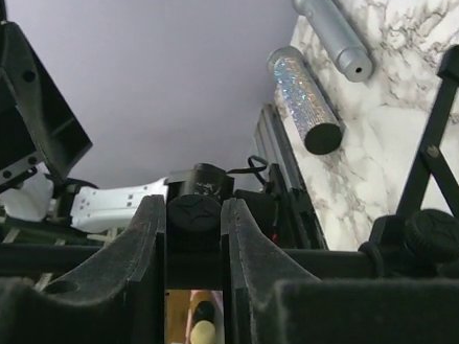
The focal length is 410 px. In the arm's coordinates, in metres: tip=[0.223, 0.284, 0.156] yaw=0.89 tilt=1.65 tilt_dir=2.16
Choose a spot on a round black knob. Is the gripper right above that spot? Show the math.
Round black knob: at (437, 238)
Going straight down, the gripper lands at: (201, 207)
Offset right in the picture ≈ 0.009 m
Offset up in the picture ≈ -0.003 m
Picture right, in the arm's axes = (cos(yaw), sin(yaw)) = (cos(0.89), sin(0.89)) = (0.629, 0.777)
Picture up, in the arm's axes = (-sin(yaw), cos(yaw)) = (-0.777, 0.629)
Move = offset right · picture right + offset up · picture up = 0.009 · (0.629, 0.777) + (-0.003) · (-0.777, 0.629) = (0.008, 0.005) m
Goal = tip + move = (0.223, 0.284) + (0.008, 0.005) = (0.231, 0.289) m
Length of the move = √(0.008² + 0.005²) = 0.009 m
Lined up (within 0.02 m)? 0.009 < 0.02, so yes
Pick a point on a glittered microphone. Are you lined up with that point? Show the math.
Glittered microphone: at (321, 130)
Going straight down, the gripper lands at: (201, 207)
Offset right in the picture ≈ -0.068 m (measured parallel to the ground, though from here the point appears right of the landing spot)
Offset up in the picture ≈ 0.233 m
Picture right, in the arm's axes = (cos(yaw), sin(yaw)) = (cos(0.89), sin(0.89)) = (0.629, 0.777)
Picture up, in the arm's axes = (-sin(yaw), cos(yaw)) = (-0.777, 0.629)
Move = offset right · picture right + offset up · picture up = -0.068 · (0.629, 0.777) + 0.233 · (-0.777, 0.629) = (-0.224, 0.094) m
Goal = tip + move = (0.223, 0.284) + (-0.224, 0.094) = (-0.001, 0.378) m
Length of the move = √((-0.224)² + 0.094²) = 0.243 m
Lined up (within 0.02 m)? 0.243 ≥ 0.02, so no
